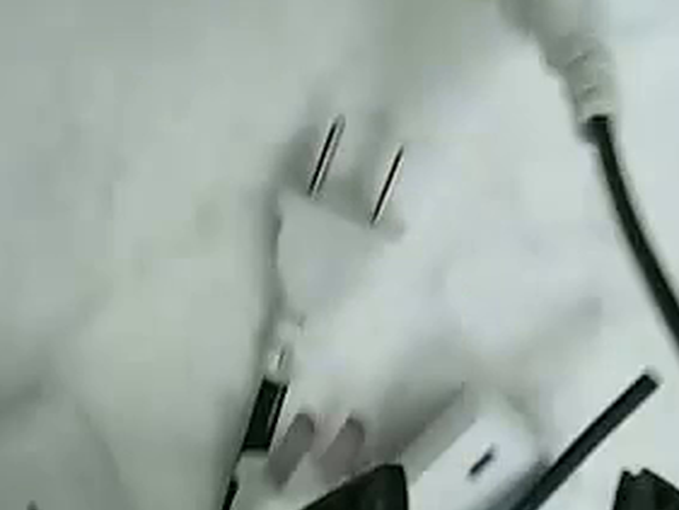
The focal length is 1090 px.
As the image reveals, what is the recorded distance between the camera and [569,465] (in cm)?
21.2

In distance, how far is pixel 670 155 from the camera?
0.209 metres

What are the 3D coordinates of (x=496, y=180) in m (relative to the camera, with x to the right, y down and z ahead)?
(0.031, -0.015, 0.215)

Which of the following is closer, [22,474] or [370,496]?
[370,496]

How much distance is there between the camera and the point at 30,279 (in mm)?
229

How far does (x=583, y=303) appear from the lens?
0.704ft

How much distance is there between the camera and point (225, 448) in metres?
0.227

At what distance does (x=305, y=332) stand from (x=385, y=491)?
0.306ft

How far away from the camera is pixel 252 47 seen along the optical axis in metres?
0.222

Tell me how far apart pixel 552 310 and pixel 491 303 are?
1.2 cm

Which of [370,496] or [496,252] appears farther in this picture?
[496,252]

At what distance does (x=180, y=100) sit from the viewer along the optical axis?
22.5 centimetres

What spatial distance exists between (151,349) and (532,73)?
93 mm

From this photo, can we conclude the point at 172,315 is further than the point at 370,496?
Yes

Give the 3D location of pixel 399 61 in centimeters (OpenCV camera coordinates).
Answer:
(1.2, -3.7, 21.7)

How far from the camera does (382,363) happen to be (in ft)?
0.725

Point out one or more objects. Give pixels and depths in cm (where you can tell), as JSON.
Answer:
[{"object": "loose white two-prong plug", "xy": [332, 242], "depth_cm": 22.0}, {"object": "thin black cable", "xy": [573, 455]}]

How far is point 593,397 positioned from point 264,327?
0.224ft
